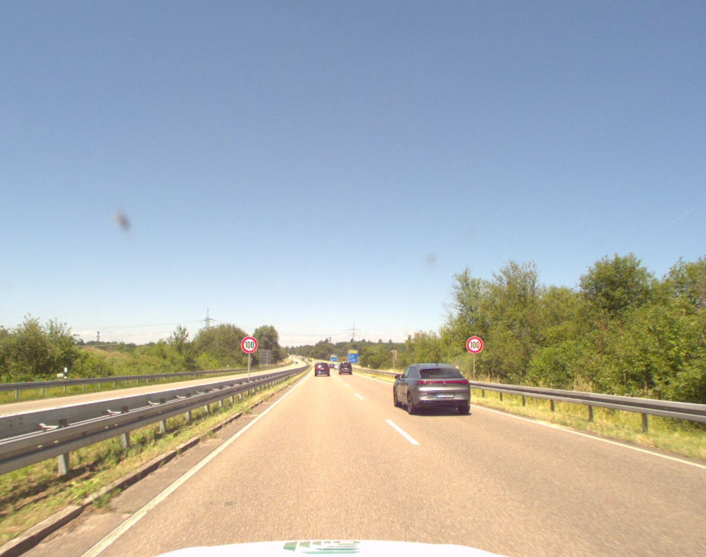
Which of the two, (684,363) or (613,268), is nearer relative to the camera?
(684,363)

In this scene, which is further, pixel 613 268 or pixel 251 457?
pixel 613 268

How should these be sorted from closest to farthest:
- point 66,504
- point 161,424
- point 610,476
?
1. point 66,504
2. point 610,476
3. point 161,424

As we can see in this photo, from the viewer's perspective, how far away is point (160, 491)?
5.20 metres

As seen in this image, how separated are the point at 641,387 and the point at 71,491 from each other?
15926 millimetres

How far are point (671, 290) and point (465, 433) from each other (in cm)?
1448

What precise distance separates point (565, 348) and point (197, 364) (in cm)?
5442

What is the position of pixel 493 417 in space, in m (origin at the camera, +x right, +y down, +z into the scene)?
(3.74, 3.74, 12.72)

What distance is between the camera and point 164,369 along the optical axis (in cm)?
4790

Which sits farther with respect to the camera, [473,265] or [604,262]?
[473,265]

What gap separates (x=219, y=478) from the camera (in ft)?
19.1

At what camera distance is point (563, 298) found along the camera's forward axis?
93.2 ft

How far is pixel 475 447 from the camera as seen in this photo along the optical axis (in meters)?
8.26

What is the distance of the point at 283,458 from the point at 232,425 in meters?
4.63

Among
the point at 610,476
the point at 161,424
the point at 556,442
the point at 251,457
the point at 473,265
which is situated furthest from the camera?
the point at 473,265

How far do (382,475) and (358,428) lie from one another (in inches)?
180

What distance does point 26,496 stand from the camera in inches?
181

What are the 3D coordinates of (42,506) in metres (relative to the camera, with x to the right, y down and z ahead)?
(-3.14, 2.25, 4.28)

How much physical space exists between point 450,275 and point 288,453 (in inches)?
1426

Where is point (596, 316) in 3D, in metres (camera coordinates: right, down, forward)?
(9.01, 1.53, 18.58)

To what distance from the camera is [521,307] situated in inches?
1175

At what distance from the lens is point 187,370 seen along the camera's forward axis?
51.3 meters

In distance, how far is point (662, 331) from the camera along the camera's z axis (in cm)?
1532
